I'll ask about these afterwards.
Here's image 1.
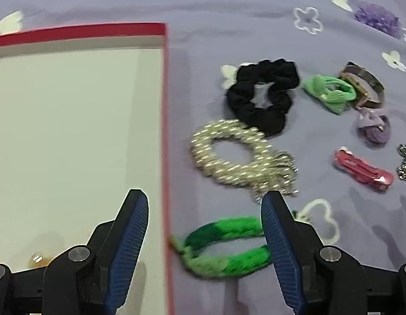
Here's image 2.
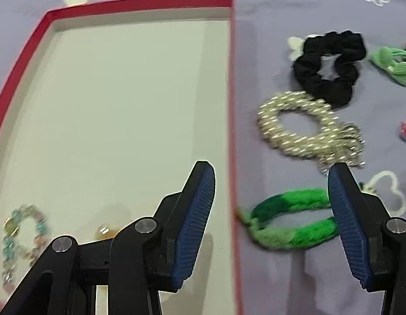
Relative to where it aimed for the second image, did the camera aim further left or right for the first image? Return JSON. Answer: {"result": "right"}
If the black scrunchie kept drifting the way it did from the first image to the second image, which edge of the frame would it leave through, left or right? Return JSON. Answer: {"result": "right"}
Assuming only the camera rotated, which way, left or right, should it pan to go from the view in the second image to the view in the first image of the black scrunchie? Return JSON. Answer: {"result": "right"}
